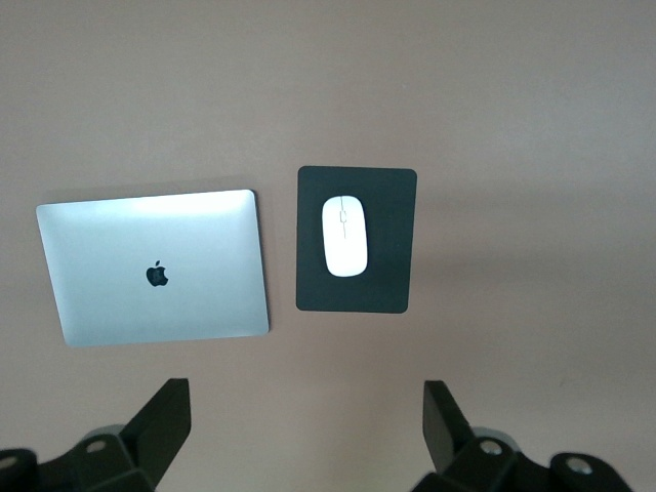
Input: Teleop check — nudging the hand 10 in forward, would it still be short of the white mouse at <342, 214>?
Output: yes
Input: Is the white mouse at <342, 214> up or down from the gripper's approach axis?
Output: up
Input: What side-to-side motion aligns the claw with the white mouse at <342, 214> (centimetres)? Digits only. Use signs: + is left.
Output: -2.5
